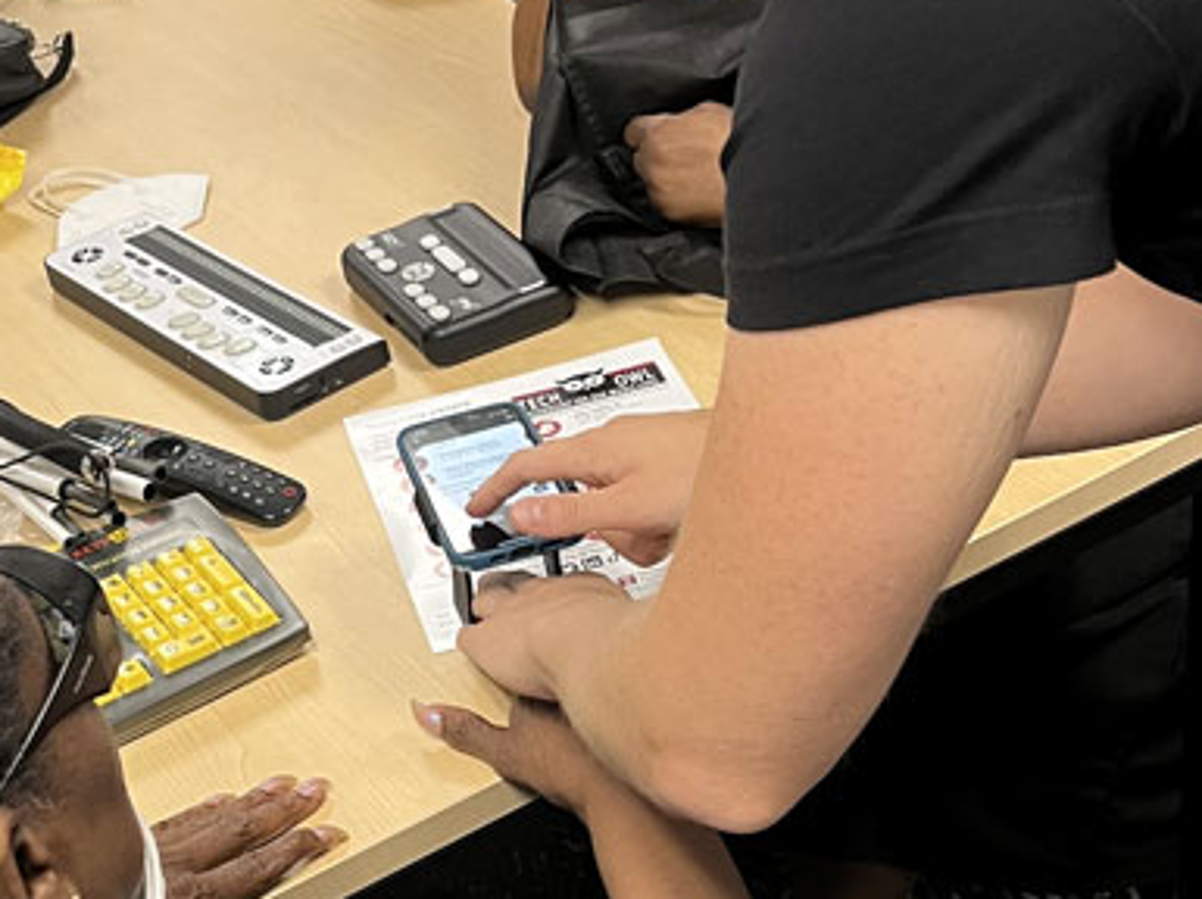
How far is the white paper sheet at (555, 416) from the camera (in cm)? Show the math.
Edges: (371, 503), (698, 402)
Real size: about 21.6 cm
Size in the image = sqrt((698 - 371)^2 + (503 - 402)^2) = 342 px
Focal length: about 2220 px
Depth = focal length * real size / size in the image = 2220 * 21.6 / 342 = 140.2 cm
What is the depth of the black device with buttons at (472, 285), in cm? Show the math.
Edges: (340, 259), (574, 304)
Real size: about 16.3 cm
Size in the image = sqrt((574 - 340)^2 + (304 - 259)^2) = 238 px
Depth = focal length * real size / size in the image = 2220 * 16.3 / 238 = 152.0 cm
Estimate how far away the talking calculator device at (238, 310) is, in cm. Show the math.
Edges: (63, 249), (340, 392)
Real size: about 21.5 cm
Size in the image = sqrt((340 - 63)^2 + (392 - 249)^2) = 312 px
Depth = focal length * real size / size in the image = 2220 * 21.5 / 312 = 153.0 cm
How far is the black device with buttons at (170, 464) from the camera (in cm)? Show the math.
Edges: (77, 416), (300, 514)
Real size: about 15.1 cm
Size in the image = sqrt((300 - 77)^2 + (514 - 416)^2) = 244 px
Depth = focal length * real size / size in the image = 2220 * 15.1 / 244 = 137.4 cm
